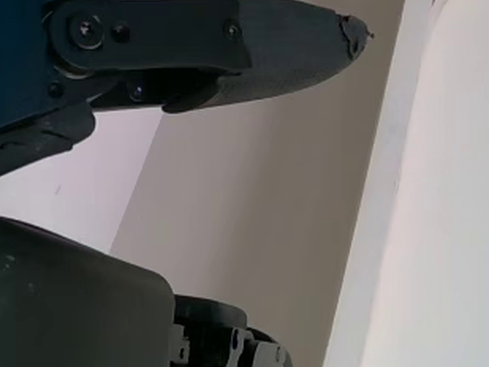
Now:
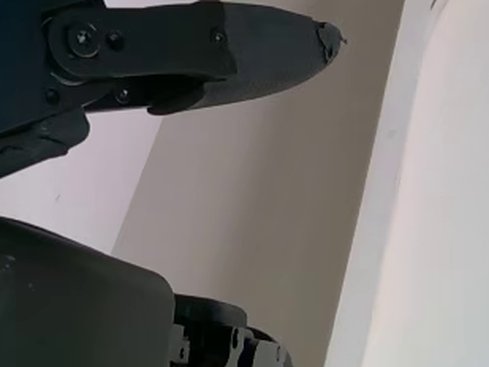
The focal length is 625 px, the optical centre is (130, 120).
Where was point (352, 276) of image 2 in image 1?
[352, 273]
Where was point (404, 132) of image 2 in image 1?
[405, 129]
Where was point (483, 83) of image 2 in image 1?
[484, 81]
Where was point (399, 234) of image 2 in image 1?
[399, 233]
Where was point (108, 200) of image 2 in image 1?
[107, 197]
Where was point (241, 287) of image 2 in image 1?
[240, 285]
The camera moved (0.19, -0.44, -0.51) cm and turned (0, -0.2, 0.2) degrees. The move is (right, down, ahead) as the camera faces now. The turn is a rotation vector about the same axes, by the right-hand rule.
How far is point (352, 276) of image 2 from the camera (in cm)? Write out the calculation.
Same point in image 1: (352, 273)
Lens distortion: small
With the camera's turn undone = (352, 273) rotated by (0, 0.2, -0.2) degrees = (355, 272)
Shift in y = 272 − 276 = -4 px, too small to triangulate
Depth by eye ≈ 60.4 cm
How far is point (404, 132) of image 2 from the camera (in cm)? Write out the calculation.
Same point in image 1: (405, 129)
Lens distortion: small
With the camera's turn undone = (405, 129) rotated by (0, 0.2, -0.2) degrees = (408, 128)
Shift in x = 408 − 404 = 4 px, too small to triangulate
Depth by eye ≈ 66.2 cm
